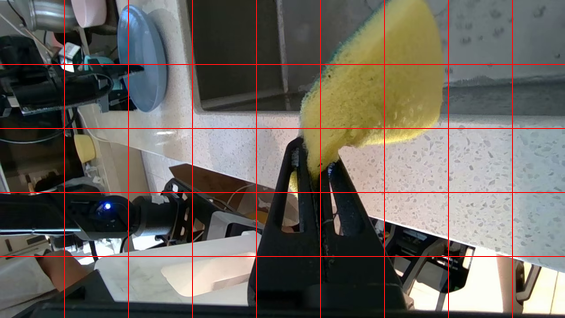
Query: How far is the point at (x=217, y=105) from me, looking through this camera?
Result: 52.3 cm
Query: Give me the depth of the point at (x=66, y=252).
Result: 109.5 cm
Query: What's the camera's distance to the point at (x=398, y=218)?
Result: 26.3 cm
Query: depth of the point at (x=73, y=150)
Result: 124.2 cm
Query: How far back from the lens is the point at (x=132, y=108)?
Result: 71.3 cm
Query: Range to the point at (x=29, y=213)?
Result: 45.4 cm
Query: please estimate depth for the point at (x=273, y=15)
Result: 59.1 cm
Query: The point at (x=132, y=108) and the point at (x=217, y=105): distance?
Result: 32.2 cm
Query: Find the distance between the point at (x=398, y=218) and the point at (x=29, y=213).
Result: 55.0 cm
